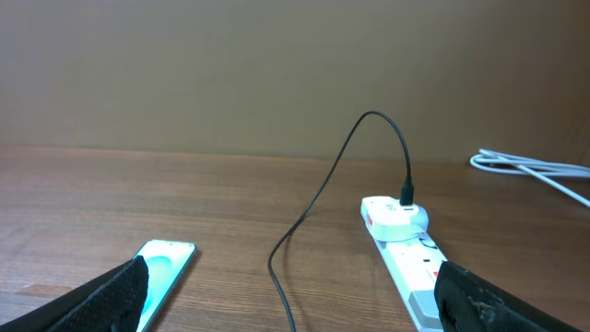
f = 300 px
> Say the depth of the phone.
A. 35.7 centimeters
B. 71.0 centimeters
C. 17.9 centimeters
A
> Tell me the sideways distance I'd have to cover to line up with the phone.
A. right: 14.9 centimeters
B. left: 14.9 centimeters
B
